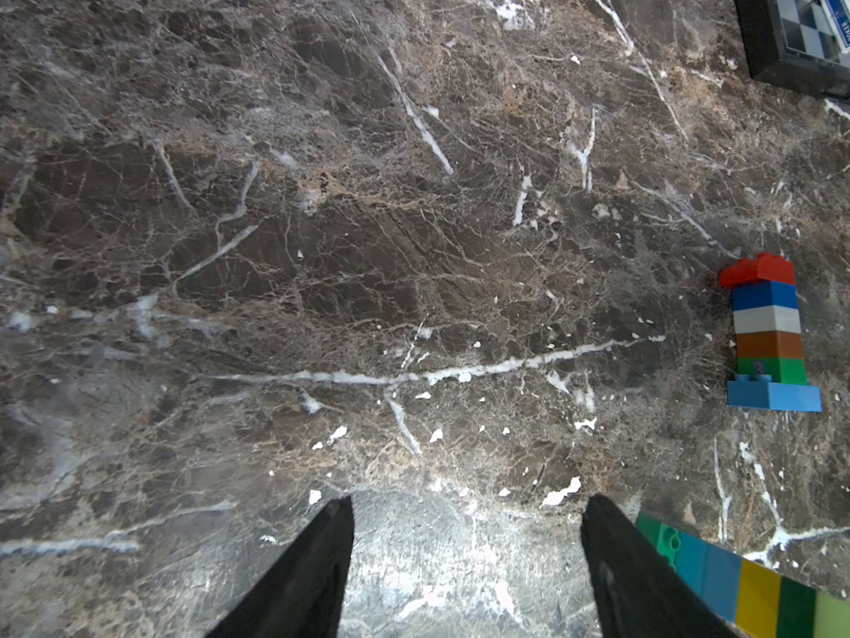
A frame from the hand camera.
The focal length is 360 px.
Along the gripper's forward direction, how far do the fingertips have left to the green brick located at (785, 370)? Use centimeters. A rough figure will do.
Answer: Around 17 cm.
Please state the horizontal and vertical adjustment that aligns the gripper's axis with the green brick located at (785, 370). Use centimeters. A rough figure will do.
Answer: 25 cm to the right, then 8 cm down.
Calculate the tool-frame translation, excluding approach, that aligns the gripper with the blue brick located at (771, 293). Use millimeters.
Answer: 249 mm to the right, then 32 mm down.
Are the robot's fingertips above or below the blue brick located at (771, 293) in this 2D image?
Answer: Below.
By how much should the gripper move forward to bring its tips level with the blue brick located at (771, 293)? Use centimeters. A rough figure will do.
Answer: Around 20 cm.
